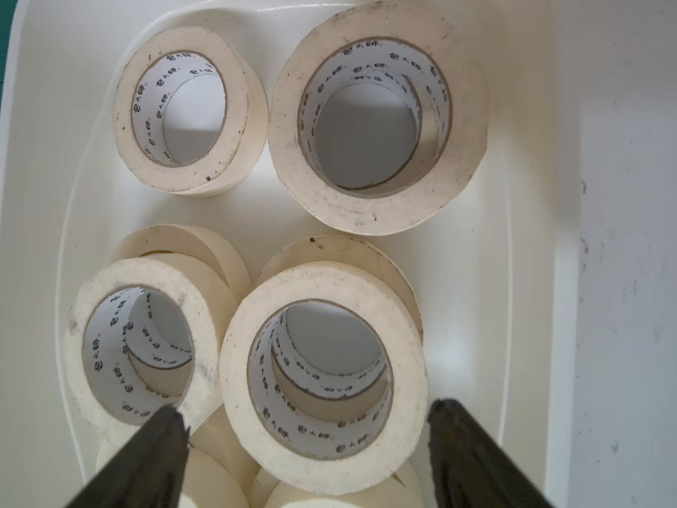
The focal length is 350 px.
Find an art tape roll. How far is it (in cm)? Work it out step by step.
Location: (393, 46)
Edge pixels: (312, 31), (444, 205)
Apparent span = √((444 − 312)² + (205 − 31)²) = 218 px
True span ≈ 11.6 cm
Depth = focal length × true span ÷ apparent span = 350 × 11.6 ÷ 218 = 18.6 cm
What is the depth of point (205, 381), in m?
0.208
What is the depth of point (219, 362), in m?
0.207
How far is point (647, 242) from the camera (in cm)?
22.1
